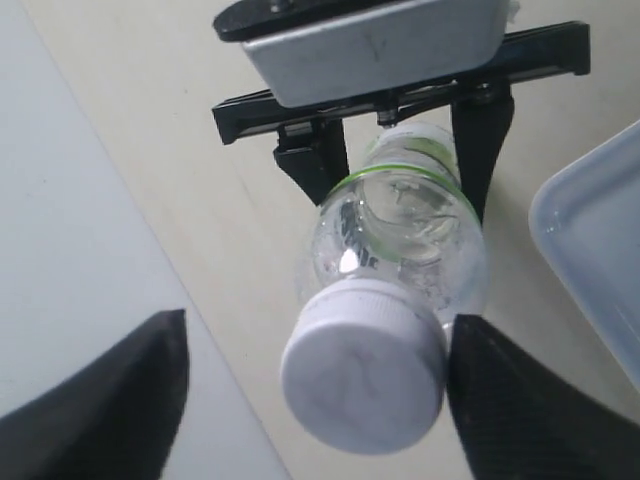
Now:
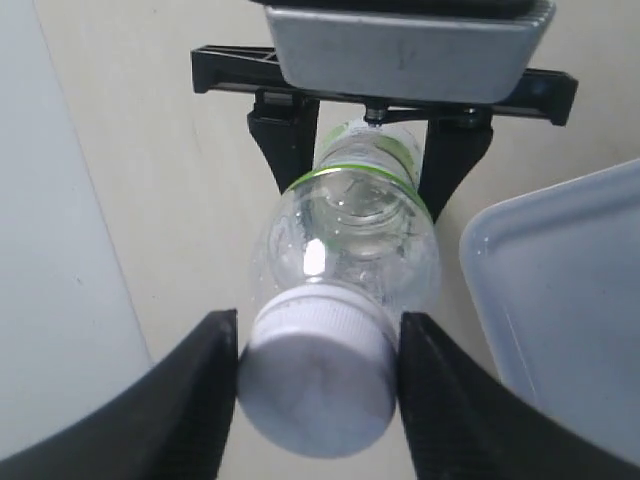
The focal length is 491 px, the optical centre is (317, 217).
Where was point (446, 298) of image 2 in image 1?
[532, 286]
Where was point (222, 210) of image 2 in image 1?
[290, 256]
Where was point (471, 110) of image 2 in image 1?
[484, 85]
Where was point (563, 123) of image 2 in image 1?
[587, 71]
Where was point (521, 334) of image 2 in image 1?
[624, 304]
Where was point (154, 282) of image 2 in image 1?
[245, 341]
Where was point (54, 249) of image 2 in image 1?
hidden
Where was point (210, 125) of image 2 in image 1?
[260, 180]
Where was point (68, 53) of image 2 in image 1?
[128, 154]
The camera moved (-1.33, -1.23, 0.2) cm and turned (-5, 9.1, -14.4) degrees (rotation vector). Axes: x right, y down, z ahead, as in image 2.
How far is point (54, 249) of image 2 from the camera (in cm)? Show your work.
Same point in image 1: hidden, so can't triangulate
Depth by eye: about 50.2 cm
